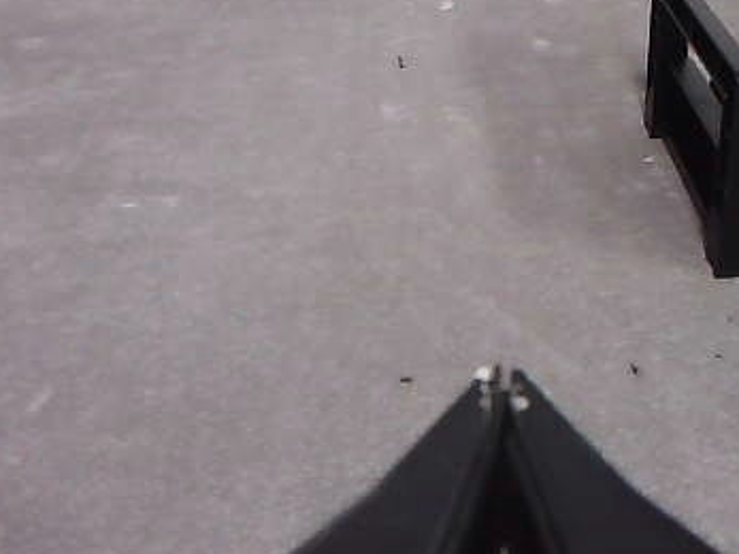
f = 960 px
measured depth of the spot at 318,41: 0.542 meters
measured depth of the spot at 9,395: 0.332 meters
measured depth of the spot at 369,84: 0.492 meters
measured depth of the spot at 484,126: 0.442 meters
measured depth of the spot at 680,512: 0.257 meters
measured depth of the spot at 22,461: 0.308 meters
